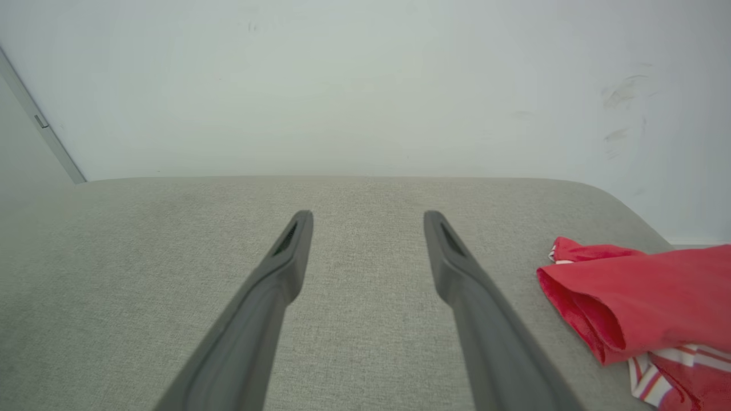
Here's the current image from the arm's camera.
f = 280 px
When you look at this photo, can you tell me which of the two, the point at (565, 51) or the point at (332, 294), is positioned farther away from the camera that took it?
The point at (565, 51).
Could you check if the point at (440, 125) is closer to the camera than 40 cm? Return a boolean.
False
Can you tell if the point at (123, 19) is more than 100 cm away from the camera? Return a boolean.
False
